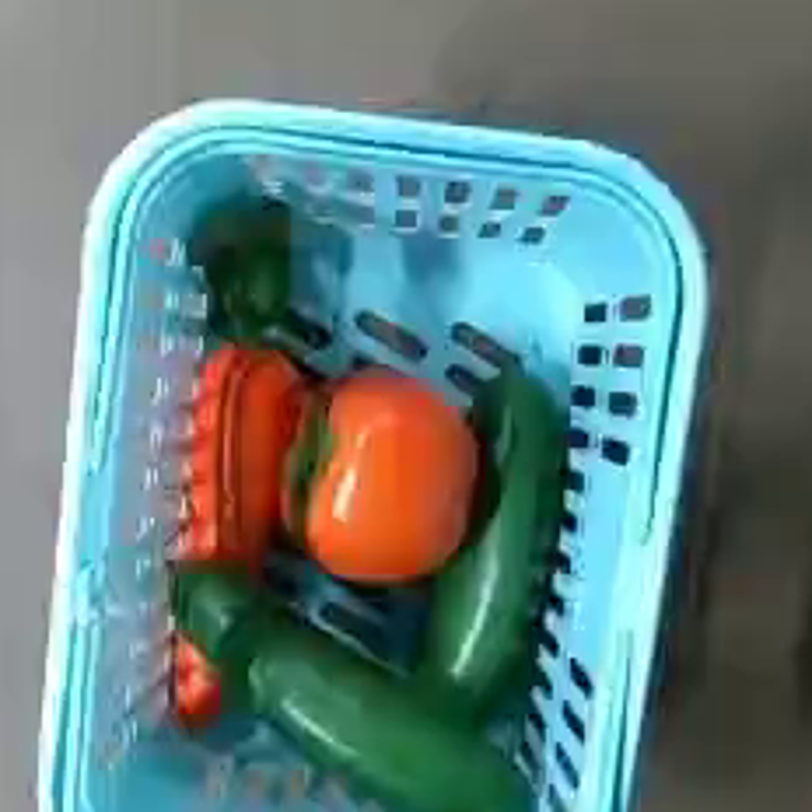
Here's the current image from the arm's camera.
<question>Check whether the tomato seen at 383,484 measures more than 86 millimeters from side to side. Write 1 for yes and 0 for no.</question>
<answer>0</answer>
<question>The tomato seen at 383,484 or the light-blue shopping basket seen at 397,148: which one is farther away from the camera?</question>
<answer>The tomato</answer>
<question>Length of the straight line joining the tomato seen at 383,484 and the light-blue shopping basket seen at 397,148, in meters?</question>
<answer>0.132 meters</answer>
